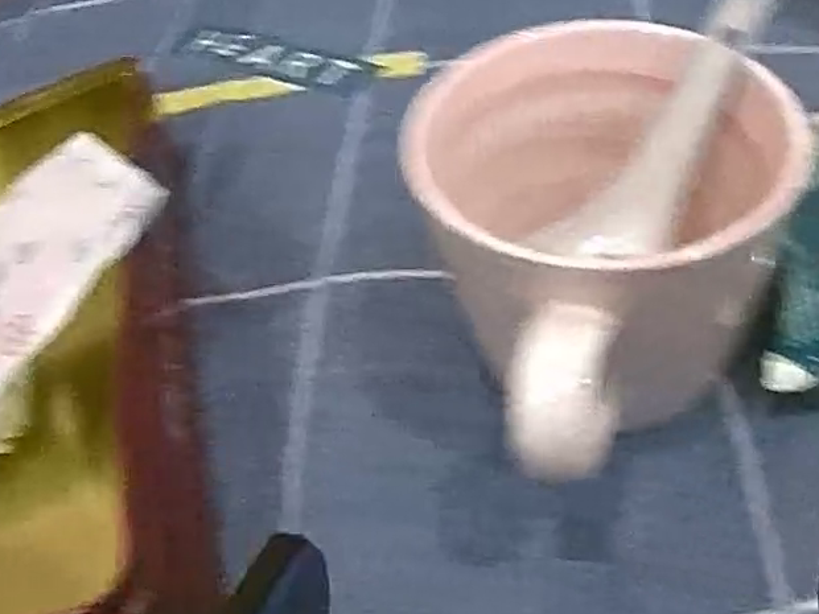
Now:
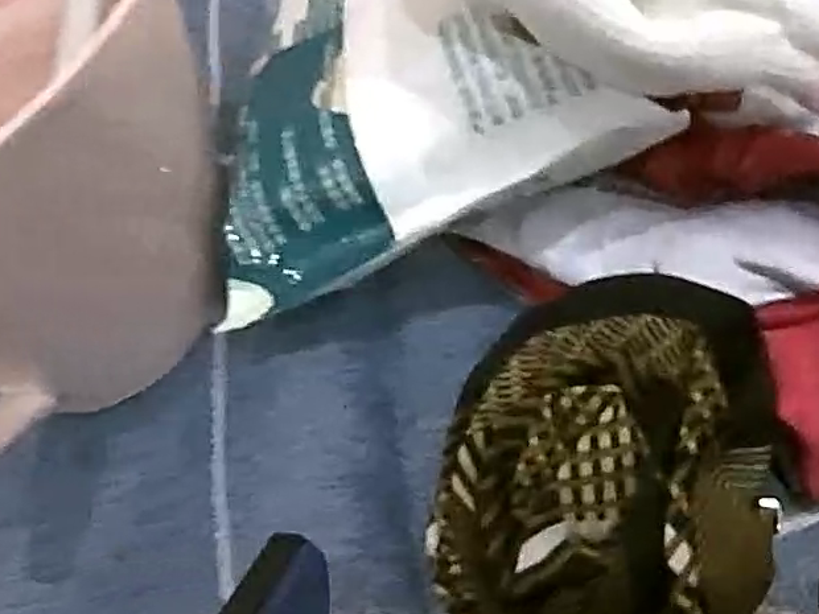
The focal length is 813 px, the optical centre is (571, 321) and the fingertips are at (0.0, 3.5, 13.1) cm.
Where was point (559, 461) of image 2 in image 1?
out of view
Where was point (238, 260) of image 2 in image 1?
[783, 341]
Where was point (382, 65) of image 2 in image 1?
out of view
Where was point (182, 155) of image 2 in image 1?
[769, 259]
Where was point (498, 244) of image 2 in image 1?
out of view
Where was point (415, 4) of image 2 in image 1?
out of view
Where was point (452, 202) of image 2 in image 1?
out of view
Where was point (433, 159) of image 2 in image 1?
out of view
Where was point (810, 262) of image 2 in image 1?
out of view
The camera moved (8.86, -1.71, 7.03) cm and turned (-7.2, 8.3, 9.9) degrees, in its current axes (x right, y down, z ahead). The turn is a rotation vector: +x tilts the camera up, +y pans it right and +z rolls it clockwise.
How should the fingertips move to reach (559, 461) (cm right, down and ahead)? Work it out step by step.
Match in image 1: out of view, so can't triangulate
Depth by eye ≈ 12.5 cm
Right of the camera = (x − centre x) × depth / focal length = (559 − 571) × 12.5 / 813 = -0.2 cm
Down from the camera = (y − centre y) × depth / focal length = (461 − 321) × 12.5 / 813 = 2.2 cm
Offset = (right, down, depth) − fingertips = (-0.2, 2.2, 12.5) − (0.0, 3.5, 13.1) = (-0.2, -1.3, -0.6) cm
Would closing now pinch that exact spot? maybe
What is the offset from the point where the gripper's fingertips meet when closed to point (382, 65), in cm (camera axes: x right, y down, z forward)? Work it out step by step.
Match in image 1: out of view, so can't triangulate
Depth by eye ≈ 14.5 cm
Right of the camera ≈ -3.6 cm
Down from the camera ≈ -4.8 cm
Offset = (right, down, depth) − fingertips = (-3.6, -4.8, 14.5) − (0.0, 3.5, 13.1) = (-3.6, -8.3, 1.4) cm
Would closing now pinch that exact spot? no
